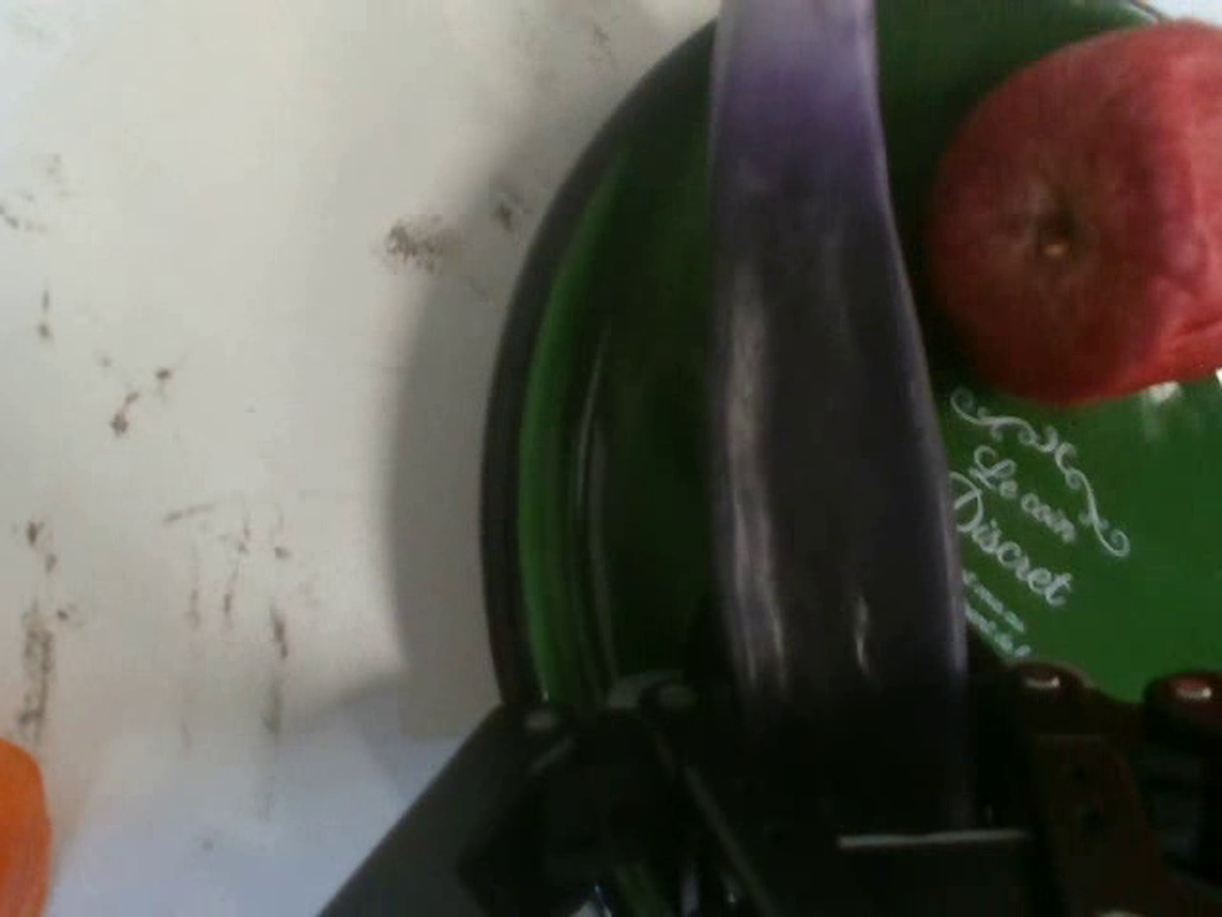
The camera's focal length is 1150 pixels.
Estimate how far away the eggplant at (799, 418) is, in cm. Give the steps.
Physical size ≈ 3.1 cm
Edge pixels: (710, 428), (932, 405)
Apparent size = sqrt((932 - 710)^2 + (428 - 405)^2) = 223 px
Depth = focal length * physical size / apparent size = 1150 * 3.1 / 223 = 16.0 cm
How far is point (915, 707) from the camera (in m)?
0.15
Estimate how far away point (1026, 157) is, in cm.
19.1
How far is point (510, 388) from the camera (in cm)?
19.4
